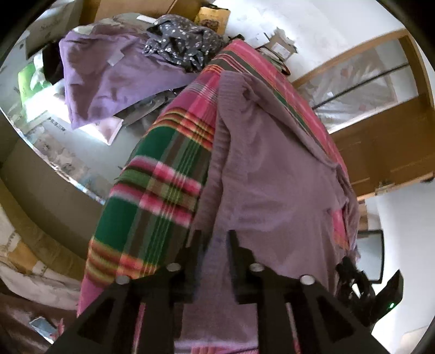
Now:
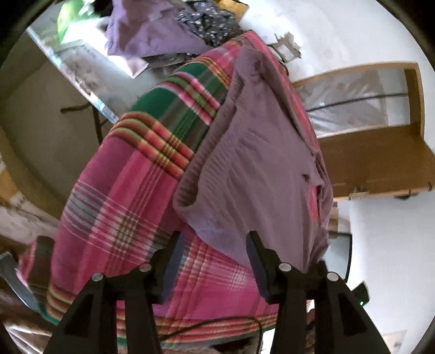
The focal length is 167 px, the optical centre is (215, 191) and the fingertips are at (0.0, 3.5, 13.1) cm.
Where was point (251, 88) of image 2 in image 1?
[243, 135]
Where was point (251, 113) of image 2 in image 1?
[245, 178]
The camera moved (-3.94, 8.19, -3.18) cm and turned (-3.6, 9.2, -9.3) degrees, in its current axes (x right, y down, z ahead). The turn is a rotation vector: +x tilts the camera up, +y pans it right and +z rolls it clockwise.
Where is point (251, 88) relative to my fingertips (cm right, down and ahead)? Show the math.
Match in image 1: (243, 135)
Lens distortion: too large to triangulate
Estimated depth ≈ 20.1 cm
Right of the camera ≈ 5.0 cm
Down from the camera ≈ -14.6 cm
From the fingertips = (right, down, depth) − fingertips = (5.0, -14.6, 20.1) − (0.0, 3.5, 13.1) = (5.0, -18.1, 7.0) cm
Between the fingers? no
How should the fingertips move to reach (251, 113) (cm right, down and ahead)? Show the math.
Match in image 1: (245, 178)
Lens distortion: too large to triangulate
Estimated depth ≈ 19.7 cm
Right of the camera ≈ 4.6 cm
Down from the camera ≈ -10.1 cm
From the fingertips = (right, down, depth) − fingertips = (4.6, -10.1, 19.7) − (0.0, 3.5, 13.1) = (4.6, -13.6, 6.6) cm
Between the fingers? no
